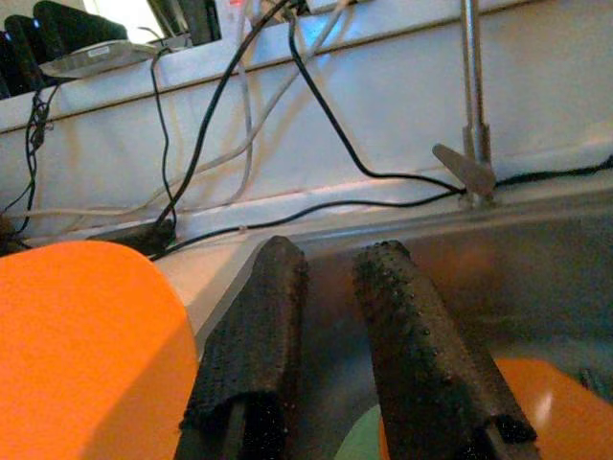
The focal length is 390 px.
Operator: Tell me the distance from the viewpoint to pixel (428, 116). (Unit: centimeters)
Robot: 45.2 cm
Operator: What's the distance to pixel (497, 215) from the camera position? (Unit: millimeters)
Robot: 404 mm
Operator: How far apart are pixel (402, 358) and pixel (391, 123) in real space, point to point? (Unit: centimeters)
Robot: 42.9 cm
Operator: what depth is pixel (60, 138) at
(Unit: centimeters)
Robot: 53.7 cm
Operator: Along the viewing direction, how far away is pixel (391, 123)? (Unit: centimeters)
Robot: 46.1 cm
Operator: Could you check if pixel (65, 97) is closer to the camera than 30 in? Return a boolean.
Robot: true
